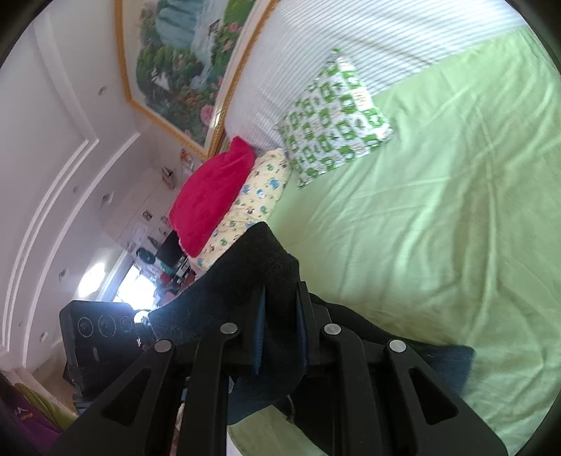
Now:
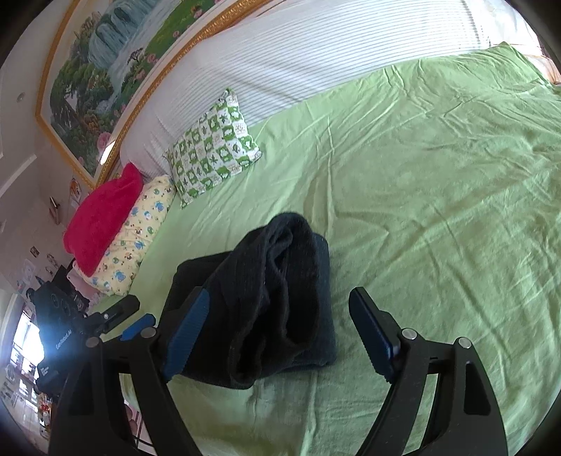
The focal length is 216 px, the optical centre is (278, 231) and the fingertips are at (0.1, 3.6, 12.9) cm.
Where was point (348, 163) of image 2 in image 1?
[518, 187]
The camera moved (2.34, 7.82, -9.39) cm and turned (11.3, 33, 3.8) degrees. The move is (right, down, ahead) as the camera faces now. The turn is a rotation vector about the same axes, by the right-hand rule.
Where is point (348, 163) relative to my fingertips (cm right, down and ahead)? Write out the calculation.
In image 1: (518, 187)
Lens distortion: too large to triangulate
Depth ~ 29.8 cm
Right of the camera ~ 10.4 cm
Down from the camera ~ -10.0 cm
Offset = (right, down, depth) - fingertips = (10.4, -10.0, 29.8) - (0.1, 3.6, 12.9) = (10.3, -13.6, 16.9) cm
Between the fingers? no
